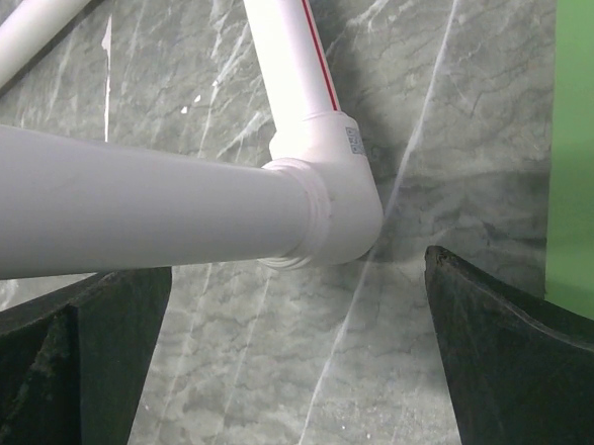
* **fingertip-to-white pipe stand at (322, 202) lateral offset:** right: 0.8 centimeters
